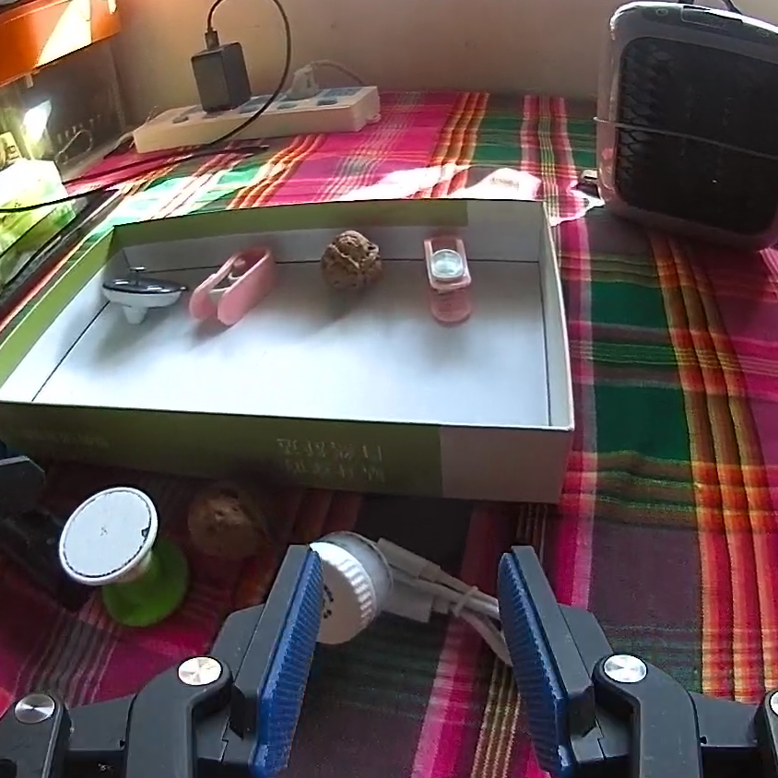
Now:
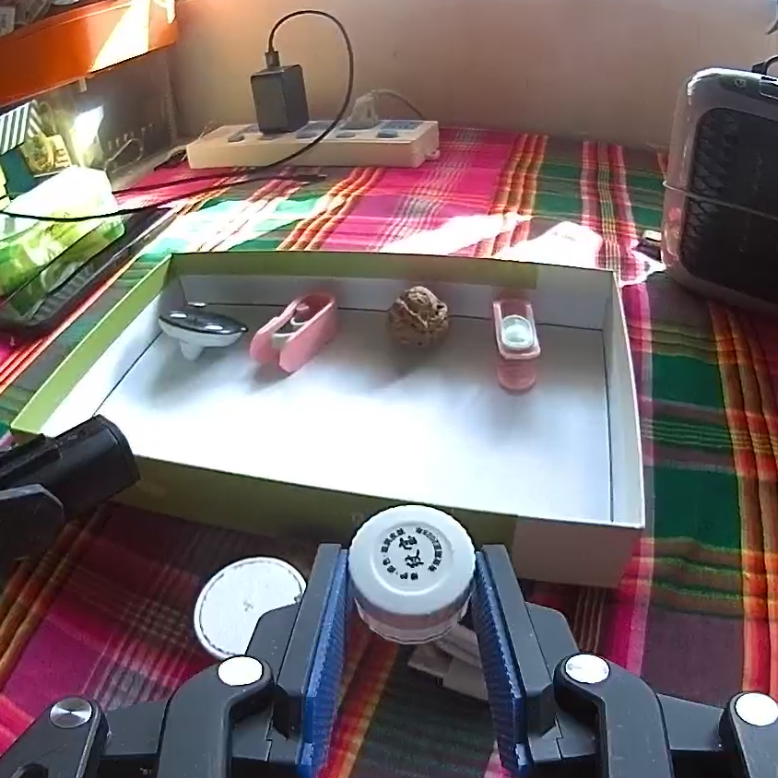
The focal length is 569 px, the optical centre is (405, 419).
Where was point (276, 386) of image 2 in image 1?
[216, 339]
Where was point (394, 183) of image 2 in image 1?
[334, 147]
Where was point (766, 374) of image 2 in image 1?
[711, 295]
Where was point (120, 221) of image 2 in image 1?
[70, 208]
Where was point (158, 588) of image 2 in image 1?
hidden
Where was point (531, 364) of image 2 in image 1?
[464, 296]
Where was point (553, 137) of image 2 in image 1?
[495, 94]
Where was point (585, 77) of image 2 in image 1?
[523, 34]
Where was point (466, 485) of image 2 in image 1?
[401, 414]
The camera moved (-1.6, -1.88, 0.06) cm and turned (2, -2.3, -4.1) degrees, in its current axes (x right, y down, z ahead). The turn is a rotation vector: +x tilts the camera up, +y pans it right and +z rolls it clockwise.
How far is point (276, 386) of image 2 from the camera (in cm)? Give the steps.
Same point in image 1: (216, 339)
Lens distortion: too large to triangulate
Depth ≈ 25.6 cm
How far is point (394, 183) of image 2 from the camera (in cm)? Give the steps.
Same point in image 1: (334, 147)
Lens distortion: too large to triangulate
Depth ≈ 43.1 cm
